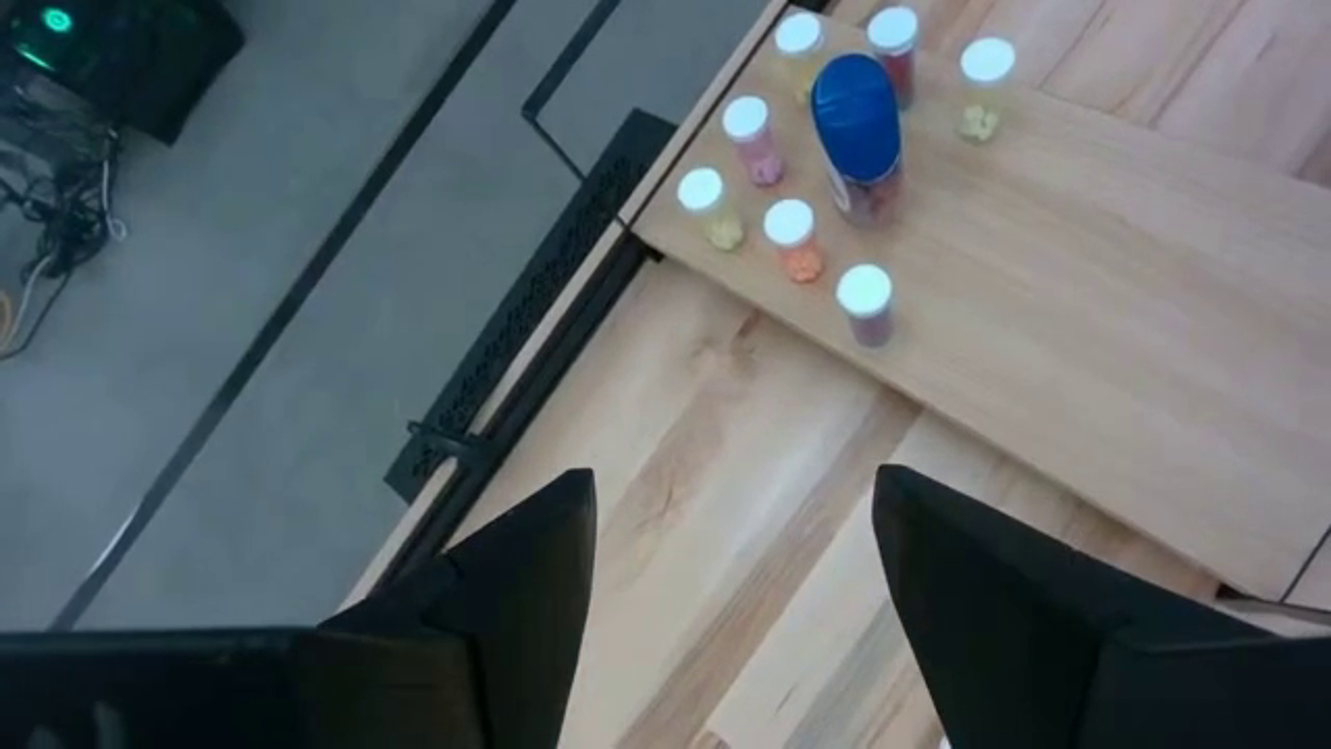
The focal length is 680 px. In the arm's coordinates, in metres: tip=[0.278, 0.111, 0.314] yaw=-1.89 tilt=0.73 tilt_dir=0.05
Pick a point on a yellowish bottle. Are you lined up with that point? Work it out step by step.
Yellowish bottle: at (699, 194)
Spot straight below the gripper: (858, 576)
Error right in the image ≈ -0.062 m
Error up in the image ≈ 0.205 m
Image right, in the arm's axes = (cos(yaw), sin(yaw)) = (cos(-1.89), sin(-1.89)) = (-0.314, -0.949)
Image up, in the arm's axes = (-sin(yaw), cos(yaw)) = (0.949, -0.314)
Move = error right × image right + error up × image up = -0.062 × (-0.314, -0.949) + 0.205 × (0.949, -0.314) = (0.214, -0.006) m
Goal = tip + move = (0.278, 0.111) + (0.214, -0.006) = (0.492, 0.105) m
Length of the move = √(0.214² + (-0.006)²) = 0.214 m
Lined up (within 0.02 m)? 0.214 ≥ 0.02, so no
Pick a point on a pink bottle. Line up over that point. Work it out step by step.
Pink bottle: at (745, 121)
Spot straight below the gripper: (858, 576)
Error right in the image ≈ -0.034 m
Error up in the image ≈ 0.246 m
Image right, in the arm's axes = (cos(yaw), sin(yaw)) = (cos(-1.89), sin(-1.89)) = (-0.314, -0.949)
Image up, in the arm's axes = (-sin(yaw), cos(yaw)) = (0.949, -0.314)
Move = error right × image right + error up × image up = -0.034 × (-0.314, -0.949) + 0.246 × (0.949, -0.314) = (0.244, -0.045) m
Goal = tip + move = (0.278, 0.111) + (0.244, -0.045) = (0.522, 0.066) m
Length of the move = √(0.244² + (-0.045)²) = 0.248 m
Lined up before the move (within 0.02 m)? 0.248 ≥ 0.02, so no
